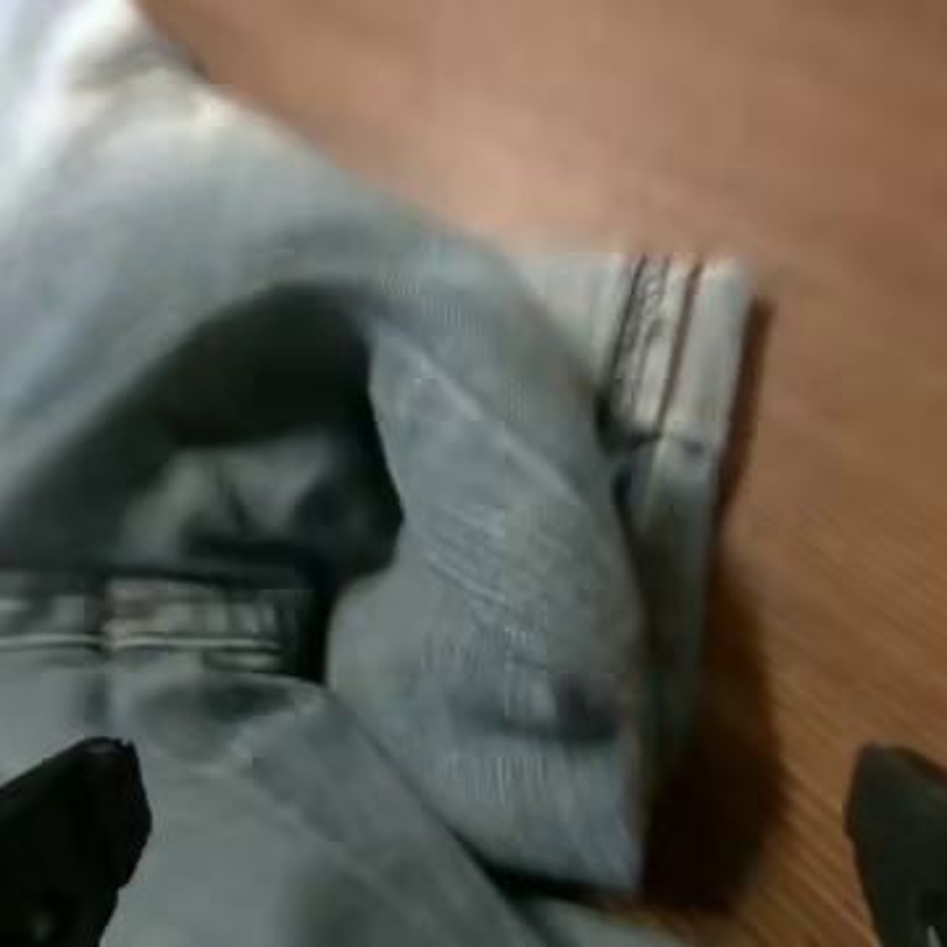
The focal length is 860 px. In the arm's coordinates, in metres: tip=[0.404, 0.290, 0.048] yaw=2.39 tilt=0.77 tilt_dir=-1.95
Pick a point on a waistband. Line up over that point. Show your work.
Waistband: pixel (532, 661)
Going straight down, the gripper lands at: (588, 763)
Error right in the image ≈ -0.007 m
Error up in the image ≈ 0.016 m
Image right, in the arm's axes = (cos(yaw), sin(yaw)) = (cos(2.39), sin(2.39)) = (-0.731, 0.683)
Image up, in the arm's axes = (-sin(yaw), cos(yaw)) = (-0.683, -0.731)
Move = error right × image right + error up × image up = -0.007 × (-0.731, 0.683) + 0.016 × (-0.683, -0.731) = (-0.006, -0.016) m
New position = tip + move = (0.404, 0.290) + (-0.006, -0.016) = (0.398, 0.274) m
Distance to move = √((-0.006)² + (-0.016)²) = 0.017 m
Lined up before moving (within 0.02 m)? 0.017 < 0.02, so yes
